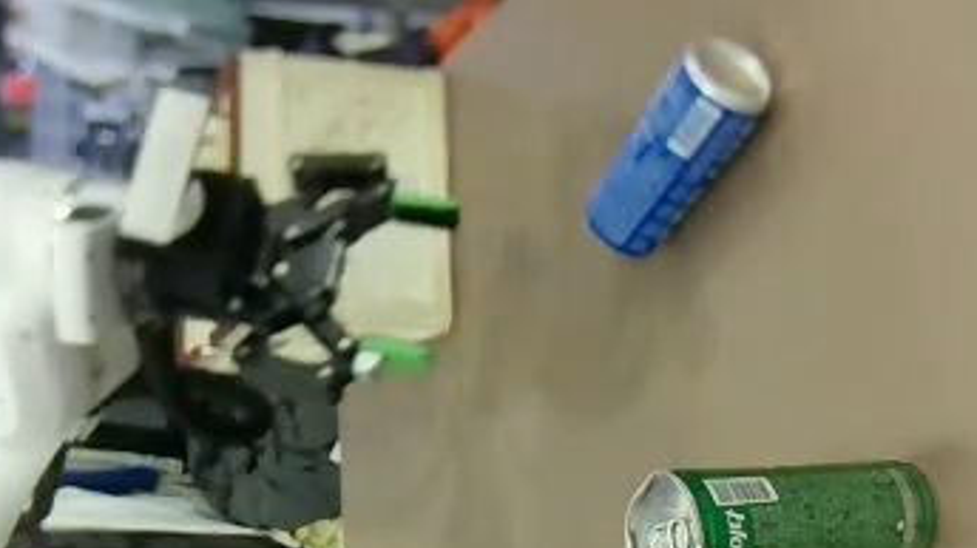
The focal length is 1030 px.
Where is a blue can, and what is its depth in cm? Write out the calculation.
Location: (697, 123)
Endpoints: (641, 122), (717, 173)
Size in pixels = √((717 − 641)² + (173 − 122)²) = 92 px
Real size ≈ 4.8 cm
Depth = focal length × real size ÷ size in pixels = 1030 × 4.8 ÷ 92 = 53.7 cm
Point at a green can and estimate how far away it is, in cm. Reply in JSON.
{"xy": [708, 535], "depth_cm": 35.1}
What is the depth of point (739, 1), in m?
0.53
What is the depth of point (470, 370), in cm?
89.0
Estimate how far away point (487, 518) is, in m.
0.84
